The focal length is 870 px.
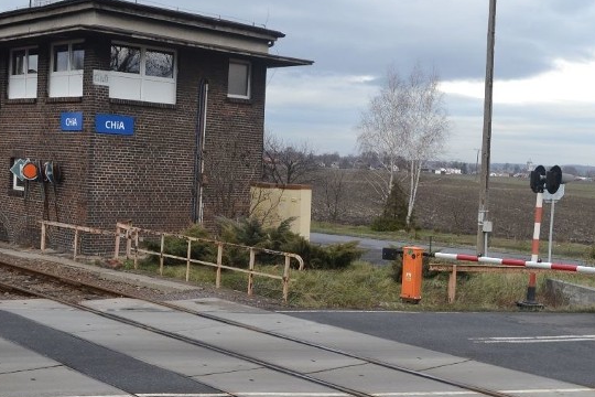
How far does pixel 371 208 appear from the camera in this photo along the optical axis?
63.2 metres

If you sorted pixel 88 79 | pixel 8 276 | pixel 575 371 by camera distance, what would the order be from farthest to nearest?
pixel 88 79 > pixel 8 276 > pixel 575 371

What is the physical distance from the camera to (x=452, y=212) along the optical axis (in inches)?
2304

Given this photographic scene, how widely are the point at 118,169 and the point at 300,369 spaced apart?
45.9 ft

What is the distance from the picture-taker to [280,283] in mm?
18081

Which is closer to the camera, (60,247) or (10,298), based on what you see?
(10,298)

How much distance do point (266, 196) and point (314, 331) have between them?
43.9 feet

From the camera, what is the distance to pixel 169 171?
79.9 ft

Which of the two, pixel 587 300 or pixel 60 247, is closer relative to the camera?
pixel 587 300

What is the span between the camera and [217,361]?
10.7m

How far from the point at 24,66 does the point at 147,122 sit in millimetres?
4911

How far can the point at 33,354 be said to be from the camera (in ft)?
34.7

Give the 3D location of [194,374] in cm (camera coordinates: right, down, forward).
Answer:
(-118, 201, 992)

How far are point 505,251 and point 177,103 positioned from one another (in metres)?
14.9

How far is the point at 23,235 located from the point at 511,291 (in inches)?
567

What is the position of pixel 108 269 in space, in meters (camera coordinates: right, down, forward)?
(-4.35, 1.64, 19.98)

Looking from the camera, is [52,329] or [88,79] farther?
[88,79]

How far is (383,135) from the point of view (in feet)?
171

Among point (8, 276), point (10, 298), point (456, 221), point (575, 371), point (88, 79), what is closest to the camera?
point (575, 371)

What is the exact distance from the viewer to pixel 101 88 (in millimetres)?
22758

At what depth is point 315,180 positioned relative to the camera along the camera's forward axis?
5780cm

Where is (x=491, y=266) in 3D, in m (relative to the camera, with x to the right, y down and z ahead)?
(4.36, 1.52, 19.59)

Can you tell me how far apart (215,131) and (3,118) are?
678cm
